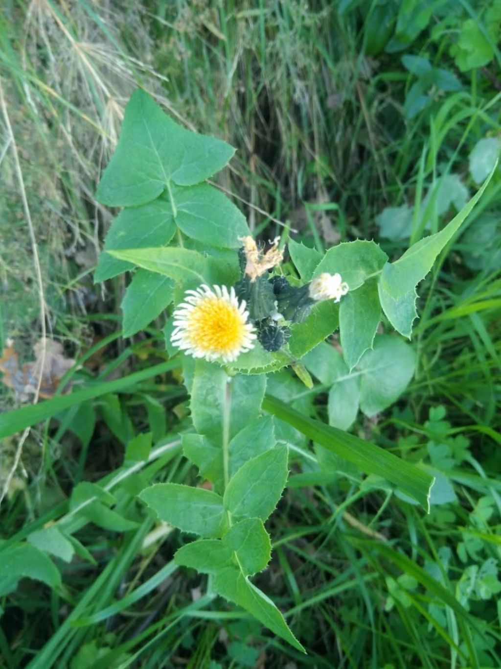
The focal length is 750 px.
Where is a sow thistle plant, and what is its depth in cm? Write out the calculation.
Location: (248, 343)
Endpoints: (140, 90), (300, 648)
Span in pixels = √((300 − 140)² + (648 − 90)²) = 580 px
Real span ≈ 18.1 cm
Depth = focal length × real span ÷ span in pixels = 750 × 18.1 ÷ 580 = 23.4 cm
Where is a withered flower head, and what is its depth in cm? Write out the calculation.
Location: (260, 257)
Endpoints: (244, 270), (278, 246)
Span in pixels = √((278 − 244)² + (270 − 246)²) = 42 px
Real span ≈ 1.2 cm
Depth = focal length × real span ÷ span in pixels = 750 × 1.2 ÷ 42 = 21.4 cm
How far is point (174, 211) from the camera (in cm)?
25.9
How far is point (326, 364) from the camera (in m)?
0.309
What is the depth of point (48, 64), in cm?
30.3
